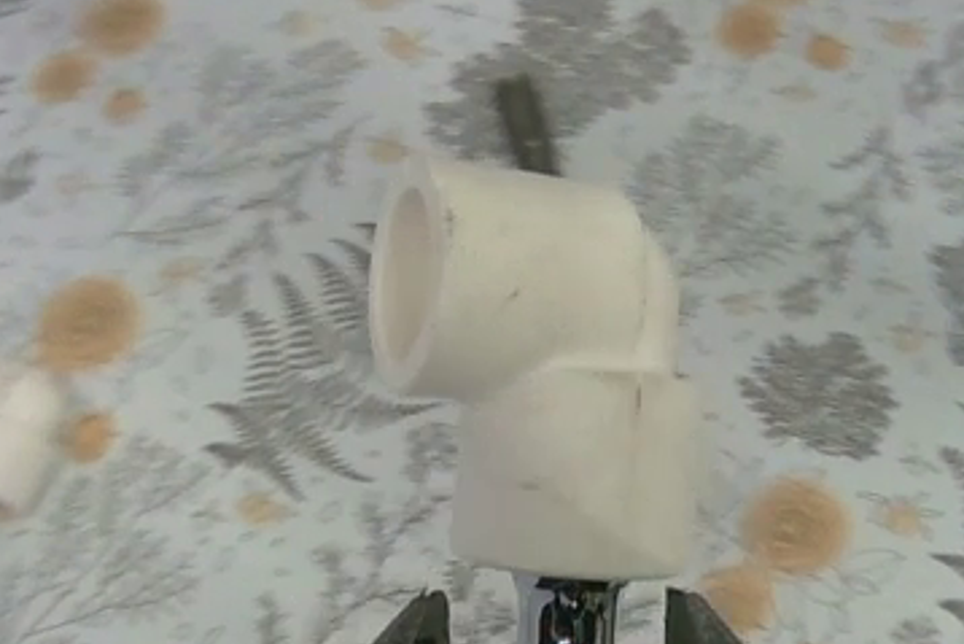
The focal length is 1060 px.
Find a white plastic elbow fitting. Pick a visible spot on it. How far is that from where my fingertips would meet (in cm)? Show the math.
Where the fingertips would meet: pixel (561, 622), depth ≈ 14.9 cm
White plastic elbow fitting: pixel (521, 289), depth ≈ 13.7 cm
Ahead = object depth - fingertip depth = 13.7 - 14.9 = -1.2 cm
Right of the fingertips ≈ -0.5 cm
Down from the fingertips ≈ -4.5 cm
Total distance = sqrt(ahead^2 + right^2 + down^2) = sqrt((-1.2)^2 + (-0.5)^2 + (-4.5)^2) = 4.7 cm
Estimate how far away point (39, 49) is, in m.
0.52
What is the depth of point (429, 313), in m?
0.14
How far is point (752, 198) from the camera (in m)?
0.47
